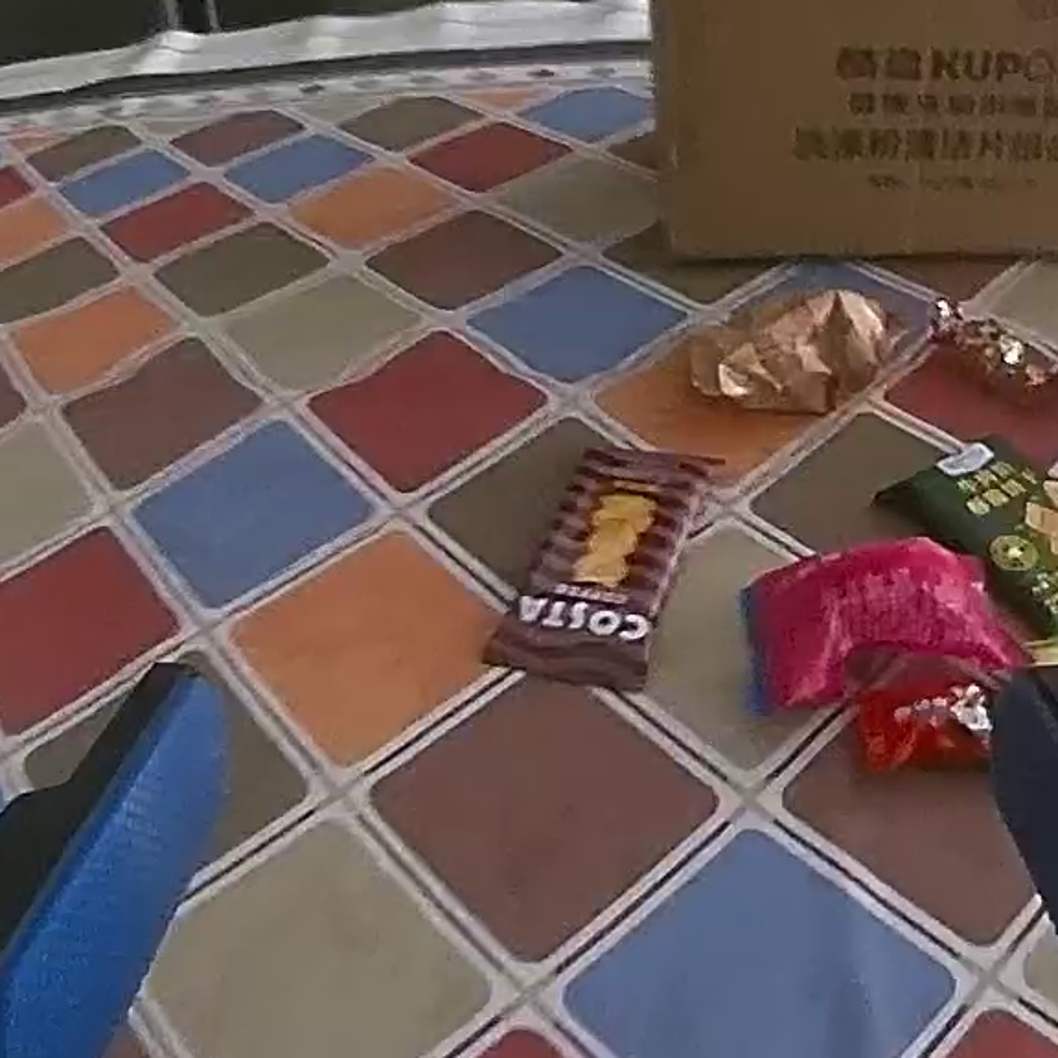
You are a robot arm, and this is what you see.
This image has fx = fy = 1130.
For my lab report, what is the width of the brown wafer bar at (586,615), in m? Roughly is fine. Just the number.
0.04
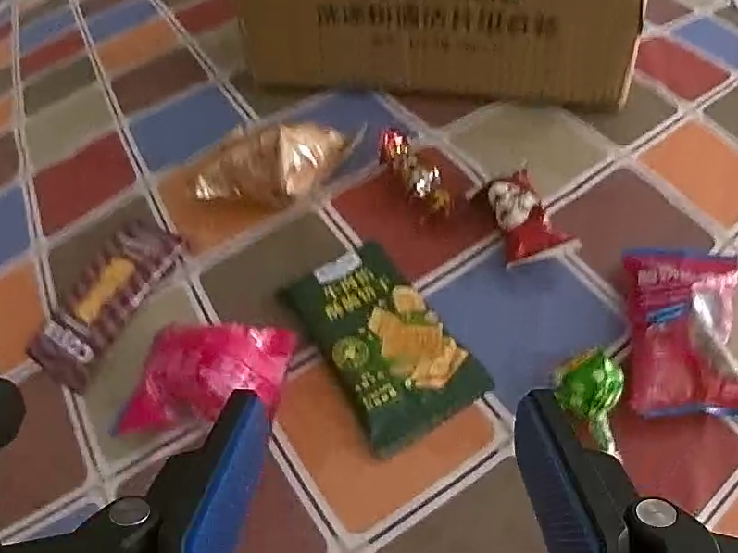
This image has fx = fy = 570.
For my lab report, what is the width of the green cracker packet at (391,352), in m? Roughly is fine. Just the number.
0.05
